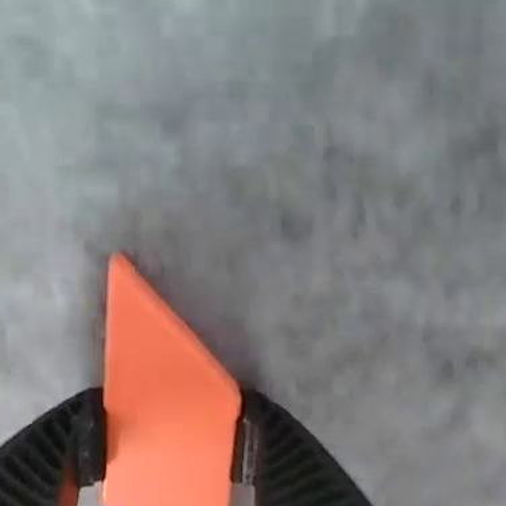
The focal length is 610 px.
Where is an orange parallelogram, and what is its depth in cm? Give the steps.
Pixel: (171, 400)
Edge pixels: (106, 426), (234, 430)
Apparent size = sqrt((234 - 106)^2 + (430 - 426)^2) = 128 px
Physical size ≈ 2.5 cm
Distance = focal length * physical size / apparent size = 610 * 2.5 / 128 = 11.9 cm
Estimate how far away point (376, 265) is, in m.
0.111
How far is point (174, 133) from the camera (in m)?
0.106
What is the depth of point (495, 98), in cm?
10.3
